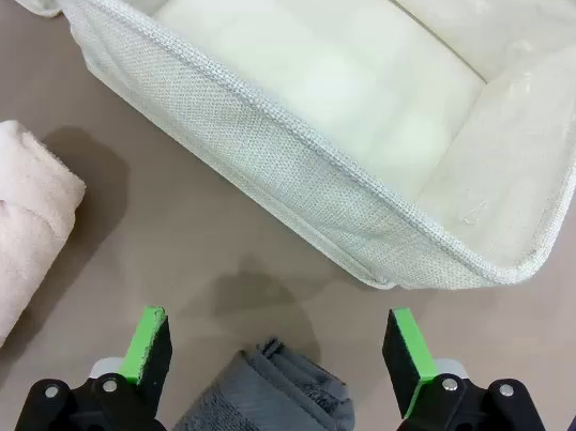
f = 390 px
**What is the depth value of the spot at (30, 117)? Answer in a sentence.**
The estimated depth of the spot at (30, 117) from the camera is 22.2 cm.

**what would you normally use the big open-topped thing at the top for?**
it's normally used for storing or carrying household items.

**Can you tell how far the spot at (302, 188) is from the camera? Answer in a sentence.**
The distance between the lens and the spot at (302, 188) is 17.2 cm.

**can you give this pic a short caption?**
gripper above rolled cloths and a basket

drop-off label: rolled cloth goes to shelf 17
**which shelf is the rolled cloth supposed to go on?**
shelf 17

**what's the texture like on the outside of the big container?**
woven, like coarse fabric

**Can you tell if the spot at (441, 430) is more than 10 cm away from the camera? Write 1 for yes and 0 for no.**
0

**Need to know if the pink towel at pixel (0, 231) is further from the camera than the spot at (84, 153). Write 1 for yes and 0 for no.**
0

